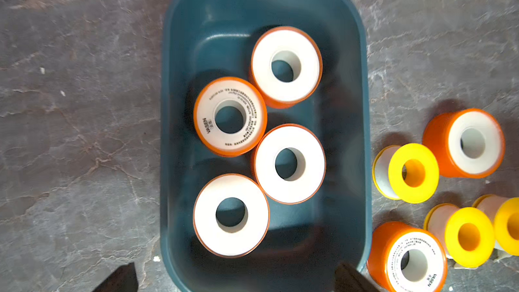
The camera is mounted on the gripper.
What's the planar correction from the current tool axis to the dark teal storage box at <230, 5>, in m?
It's 0.003 metres left and 0.108 metres up.
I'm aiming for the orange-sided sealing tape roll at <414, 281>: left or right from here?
My answer: right.
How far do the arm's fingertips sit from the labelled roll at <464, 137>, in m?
That's about 0.317 metres.
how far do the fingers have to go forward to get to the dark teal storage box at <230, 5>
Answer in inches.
It's 6.7 inches.
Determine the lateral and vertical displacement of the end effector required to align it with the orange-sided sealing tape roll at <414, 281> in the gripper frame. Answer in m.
Go 0.186 metres right and 0.125 metres down.
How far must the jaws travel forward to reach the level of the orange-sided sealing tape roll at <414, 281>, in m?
Approx. 0.081 metres.
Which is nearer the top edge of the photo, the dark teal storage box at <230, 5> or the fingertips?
The dark teal storage box at <230, 5> is nearer the top of the photo than the fingertips.
